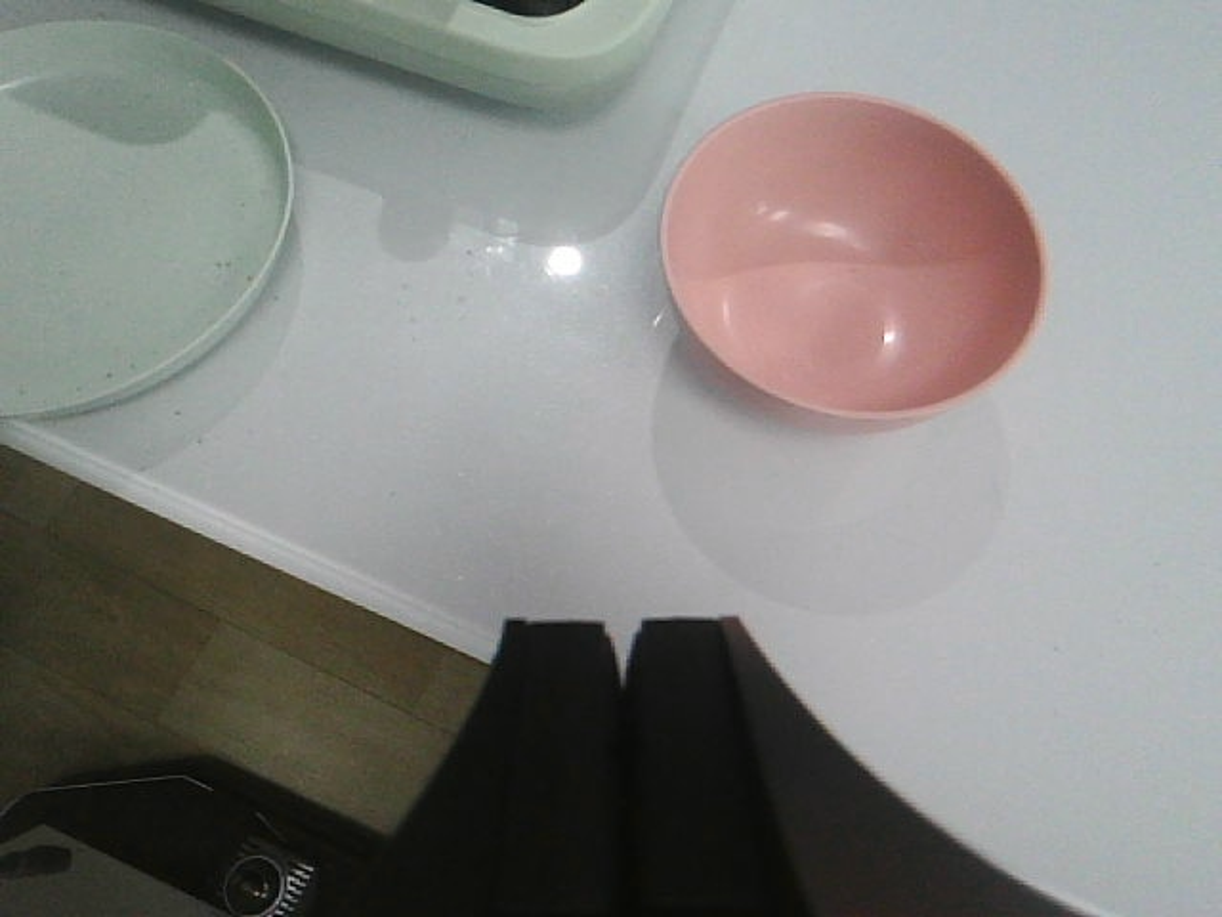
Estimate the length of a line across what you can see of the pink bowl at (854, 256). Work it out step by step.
True size: about 13.3 cm
Edges: (680, 170), (1025, 342)
Apparent size = sqrt((1025 - 680)^2 + (342 - 170)^2) = 385 px
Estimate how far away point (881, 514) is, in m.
0.351
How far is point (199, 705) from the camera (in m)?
1.057
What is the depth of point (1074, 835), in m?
0.310
